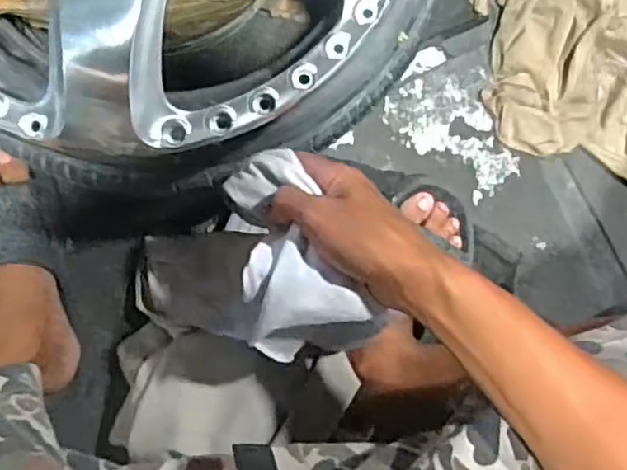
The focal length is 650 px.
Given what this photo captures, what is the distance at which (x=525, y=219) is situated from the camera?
72.3 cm

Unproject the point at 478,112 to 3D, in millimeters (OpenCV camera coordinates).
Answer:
(178, -136, 709)

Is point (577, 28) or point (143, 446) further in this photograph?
point (577, 28)

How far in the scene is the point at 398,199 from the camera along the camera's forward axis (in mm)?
693

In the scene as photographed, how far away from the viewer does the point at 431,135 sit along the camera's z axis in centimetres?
71.0

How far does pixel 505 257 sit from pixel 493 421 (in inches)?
12.82

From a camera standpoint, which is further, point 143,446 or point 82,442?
point 82,442

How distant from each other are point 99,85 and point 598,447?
0.427 m

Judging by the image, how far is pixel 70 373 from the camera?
0.632m

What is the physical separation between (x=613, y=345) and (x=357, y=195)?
198mm

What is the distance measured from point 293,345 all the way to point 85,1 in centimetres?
29.2

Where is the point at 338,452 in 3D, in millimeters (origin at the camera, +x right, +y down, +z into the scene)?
(16, 142, 472)

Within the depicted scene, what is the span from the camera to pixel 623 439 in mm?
347

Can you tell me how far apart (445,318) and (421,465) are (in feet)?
0.269

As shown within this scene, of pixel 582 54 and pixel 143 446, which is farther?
pixel 582 54

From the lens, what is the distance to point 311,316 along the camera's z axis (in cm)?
44.9

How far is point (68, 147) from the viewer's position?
517mm

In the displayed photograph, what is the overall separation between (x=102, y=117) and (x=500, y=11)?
44.4 centimetres

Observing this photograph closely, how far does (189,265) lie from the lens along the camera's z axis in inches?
24.26

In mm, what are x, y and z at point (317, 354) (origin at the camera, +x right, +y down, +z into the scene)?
(2, 104, 616)

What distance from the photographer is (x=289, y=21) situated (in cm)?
66.7
